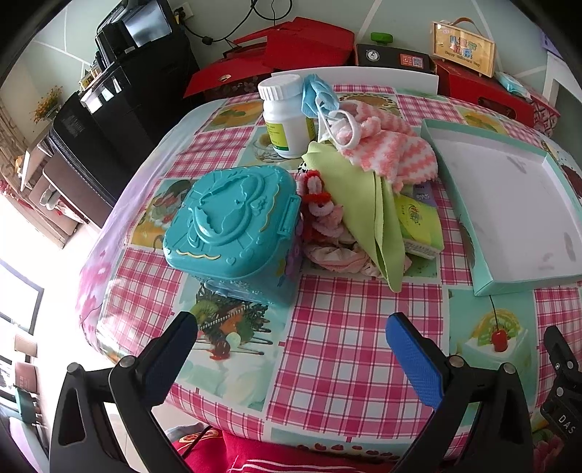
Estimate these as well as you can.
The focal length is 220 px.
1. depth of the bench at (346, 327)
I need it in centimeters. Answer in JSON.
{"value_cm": 16}
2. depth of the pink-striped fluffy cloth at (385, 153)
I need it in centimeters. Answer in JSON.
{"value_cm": 15}
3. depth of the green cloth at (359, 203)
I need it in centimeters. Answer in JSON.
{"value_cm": 15}
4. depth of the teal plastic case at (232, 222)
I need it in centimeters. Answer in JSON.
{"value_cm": 11}
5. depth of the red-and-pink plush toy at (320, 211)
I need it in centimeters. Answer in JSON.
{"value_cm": 15}
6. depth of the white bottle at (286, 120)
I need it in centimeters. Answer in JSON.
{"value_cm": 22}
